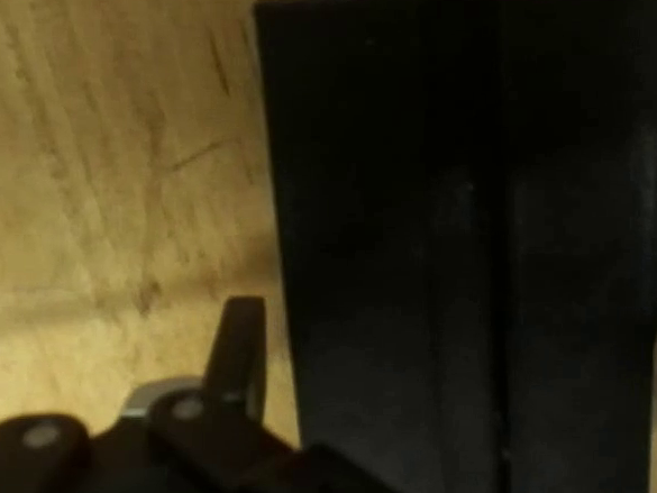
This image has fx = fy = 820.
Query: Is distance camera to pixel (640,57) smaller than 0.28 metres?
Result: yes
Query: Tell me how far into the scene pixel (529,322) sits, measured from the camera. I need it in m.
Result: Roughly 0.151 metres from the viewpoint.
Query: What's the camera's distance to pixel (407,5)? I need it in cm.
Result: Its depth is about 13.0 centimetres.
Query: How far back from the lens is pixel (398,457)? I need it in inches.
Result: Somewhere near 6.2 inches.
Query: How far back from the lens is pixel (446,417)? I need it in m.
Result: 0.158 metres.
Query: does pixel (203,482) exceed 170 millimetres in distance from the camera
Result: no
